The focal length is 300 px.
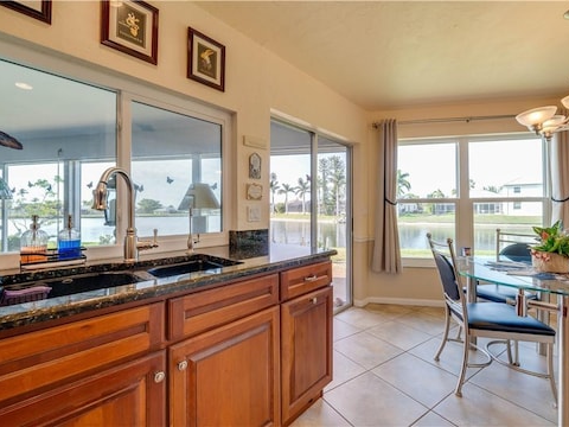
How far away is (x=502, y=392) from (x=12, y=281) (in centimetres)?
271

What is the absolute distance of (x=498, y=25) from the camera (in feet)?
6.43

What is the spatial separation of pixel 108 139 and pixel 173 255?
0.72 m

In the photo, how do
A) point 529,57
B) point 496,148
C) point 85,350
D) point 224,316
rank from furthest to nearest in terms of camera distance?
point 496,148 → point 529,57 → point 224,316 → point 85,350

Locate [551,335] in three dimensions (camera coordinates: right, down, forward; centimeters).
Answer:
(160, 73, 169)

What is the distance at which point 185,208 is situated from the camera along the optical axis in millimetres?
1964

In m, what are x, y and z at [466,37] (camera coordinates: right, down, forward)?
(1.34, -1.29, 2.10)

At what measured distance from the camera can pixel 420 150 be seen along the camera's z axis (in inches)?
145

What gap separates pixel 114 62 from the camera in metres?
1.53

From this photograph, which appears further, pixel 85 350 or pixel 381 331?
pixel 381 331

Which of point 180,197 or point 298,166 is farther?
point 298,166

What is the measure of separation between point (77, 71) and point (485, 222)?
4035mm

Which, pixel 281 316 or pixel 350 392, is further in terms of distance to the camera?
pixel 350 392

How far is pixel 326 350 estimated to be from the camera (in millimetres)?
1798

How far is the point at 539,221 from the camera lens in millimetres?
3309

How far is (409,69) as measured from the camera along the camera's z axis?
2.62 m

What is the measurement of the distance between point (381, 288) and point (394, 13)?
2.97m

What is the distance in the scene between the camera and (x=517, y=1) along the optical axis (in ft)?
5.65

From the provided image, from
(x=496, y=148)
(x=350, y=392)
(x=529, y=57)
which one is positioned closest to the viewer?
(x=350, y=392)

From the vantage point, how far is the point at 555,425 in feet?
5.05

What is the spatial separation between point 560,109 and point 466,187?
3.97 feet

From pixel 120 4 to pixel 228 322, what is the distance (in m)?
1.64

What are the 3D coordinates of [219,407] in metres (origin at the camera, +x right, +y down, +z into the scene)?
(-0.26, 0.79, 1.22)
